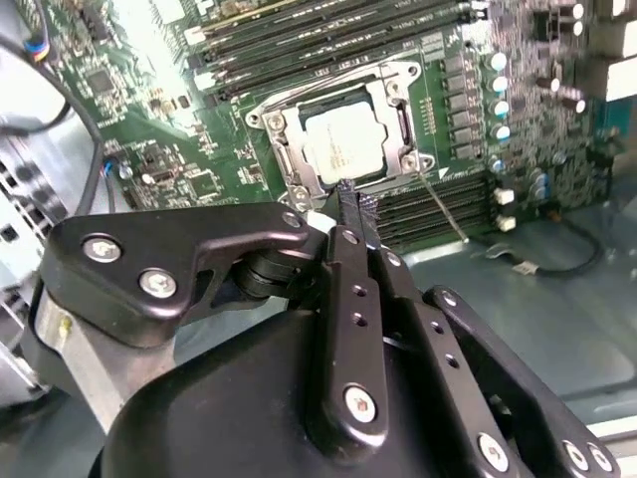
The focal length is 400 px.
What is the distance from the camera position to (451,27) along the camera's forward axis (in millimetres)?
208

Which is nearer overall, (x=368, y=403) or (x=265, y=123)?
(x=368, y=403)

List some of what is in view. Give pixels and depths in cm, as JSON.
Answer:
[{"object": "cpu cover", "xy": [388, 109], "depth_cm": 22.3}]

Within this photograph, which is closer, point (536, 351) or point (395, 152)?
point (536, 351)

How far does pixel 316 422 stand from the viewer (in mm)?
60

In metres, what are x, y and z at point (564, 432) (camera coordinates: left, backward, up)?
(-0.052, -0.082, -0.041)

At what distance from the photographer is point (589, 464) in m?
0.077

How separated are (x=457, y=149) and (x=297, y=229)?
16.2 centimetres

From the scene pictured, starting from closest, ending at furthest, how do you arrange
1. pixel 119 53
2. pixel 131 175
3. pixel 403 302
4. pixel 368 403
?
pixel 368 403 < pixel 403 302 < pixel 119 53 < pixel 131 175

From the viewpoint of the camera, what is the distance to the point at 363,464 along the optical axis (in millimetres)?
61

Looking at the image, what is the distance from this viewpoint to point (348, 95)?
0.223 meters

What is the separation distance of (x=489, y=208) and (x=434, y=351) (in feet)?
0.649

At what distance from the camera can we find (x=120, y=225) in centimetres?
7.8

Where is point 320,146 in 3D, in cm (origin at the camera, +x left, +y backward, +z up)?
(-0.2, -23.2, 5.3)

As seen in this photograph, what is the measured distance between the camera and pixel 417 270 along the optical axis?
27.1cm

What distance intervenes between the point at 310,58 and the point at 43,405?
0.870ft

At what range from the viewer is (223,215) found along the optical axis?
0.323 ft

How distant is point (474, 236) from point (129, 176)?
0.230 meters
